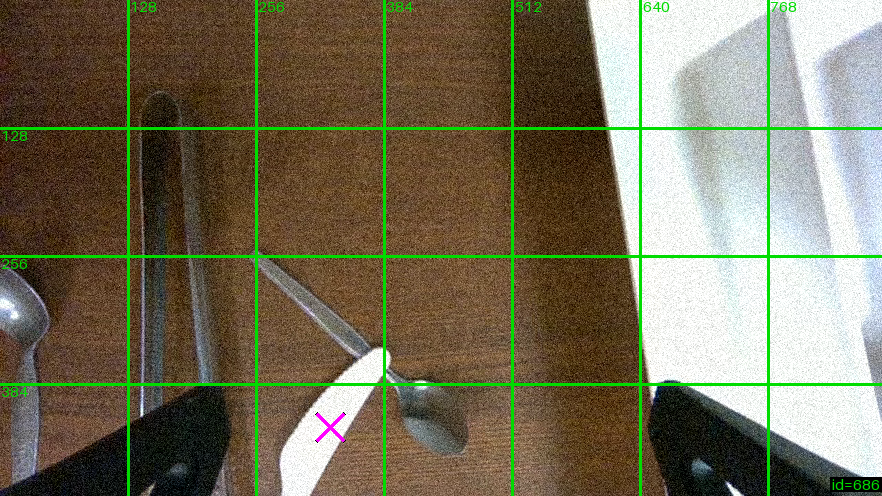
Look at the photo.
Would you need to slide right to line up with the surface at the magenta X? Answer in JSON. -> {"result": false}
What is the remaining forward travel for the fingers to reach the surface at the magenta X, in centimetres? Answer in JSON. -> {"result_cm": 8.7}
